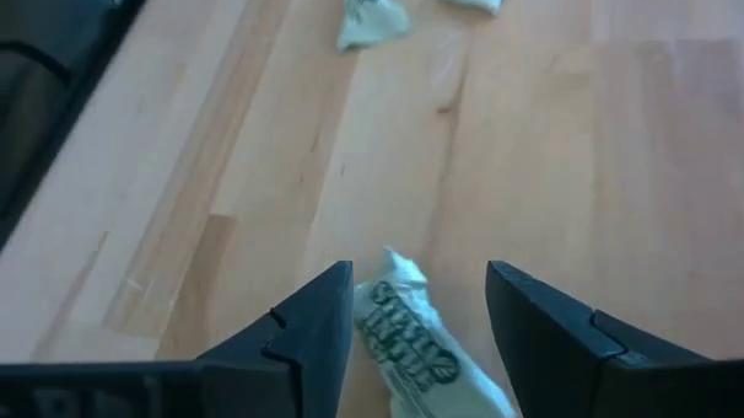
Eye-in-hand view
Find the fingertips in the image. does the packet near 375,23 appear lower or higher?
Higher
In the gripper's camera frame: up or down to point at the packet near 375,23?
Up
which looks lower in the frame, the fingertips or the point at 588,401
The point at 588,401
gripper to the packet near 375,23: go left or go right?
Left
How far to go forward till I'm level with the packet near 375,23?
About 8.8 cm
